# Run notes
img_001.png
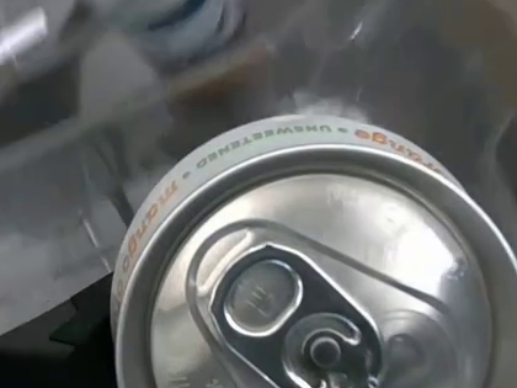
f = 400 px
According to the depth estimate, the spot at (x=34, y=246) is 20.7 centimeters from the camera.
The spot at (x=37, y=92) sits 20.8 centimeters from the camera.
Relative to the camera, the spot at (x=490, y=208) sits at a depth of 19.8 centimeters.
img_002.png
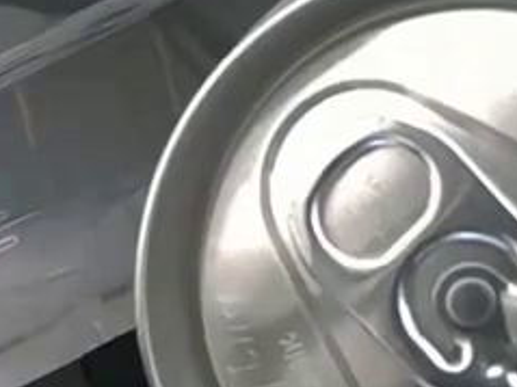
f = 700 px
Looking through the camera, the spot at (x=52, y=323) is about 21.9 centimeters away.
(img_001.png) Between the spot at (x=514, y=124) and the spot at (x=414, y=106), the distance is 5.0 centimeters.
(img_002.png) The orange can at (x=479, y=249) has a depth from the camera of 6.2 centimeters.
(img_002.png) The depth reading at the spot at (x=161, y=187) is 7.0 centimeters.
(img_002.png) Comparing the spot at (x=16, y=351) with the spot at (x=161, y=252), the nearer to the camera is the spot at (x=161, y=252).
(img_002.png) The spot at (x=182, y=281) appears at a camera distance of 7.1 centimeters.
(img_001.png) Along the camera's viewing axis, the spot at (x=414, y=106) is 20.1 centimeters out.
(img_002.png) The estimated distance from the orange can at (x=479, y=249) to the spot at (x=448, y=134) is 1.1 centimeters.
